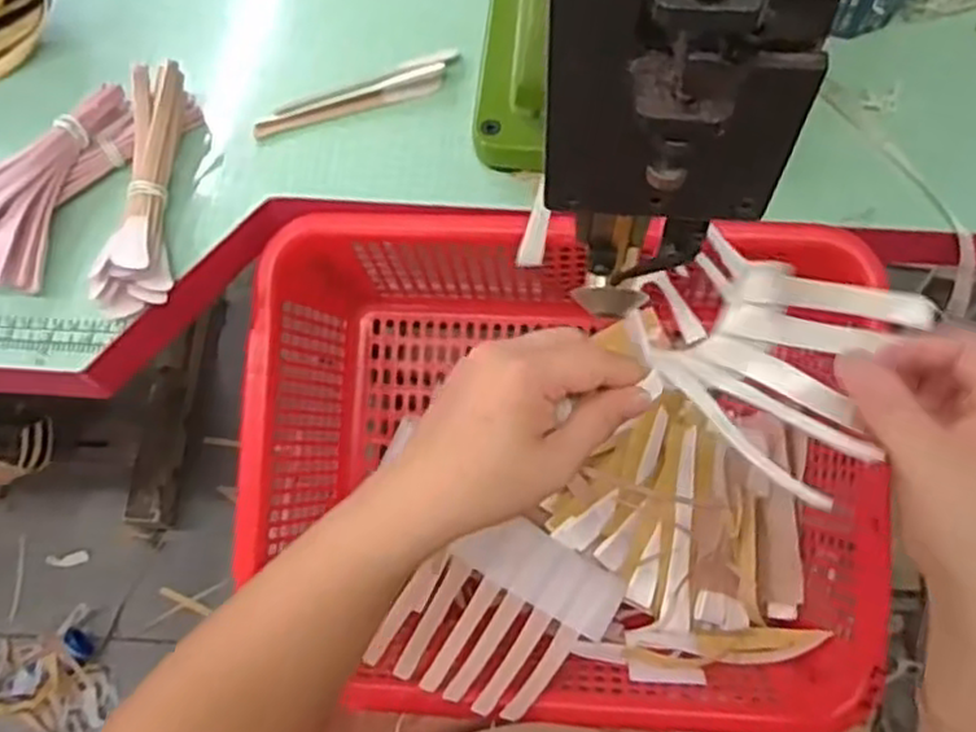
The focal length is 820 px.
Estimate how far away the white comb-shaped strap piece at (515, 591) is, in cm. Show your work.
Endpoints: (534, 523), (429, 693)
Actual span ~ 14.4 cm
Span in the image = sqrt((534 - 429)**2 + (693 - 523)**2) = 200 px
Distance = focal length * actual span / span in the image = 820 * 14.4 / 200 = 59.0 cm
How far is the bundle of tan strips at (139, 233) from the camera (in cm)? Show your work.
Endpoints: (145, 65), (129, 316)
Actual span ~ 16.6 cm
Span in the image = sqrt((145 - 129)**2 + (316 - 65)**2) = 252 px
Distance = focal length * actual span / span in the image = 820 * 16.6 / 252 = 54.0 cm
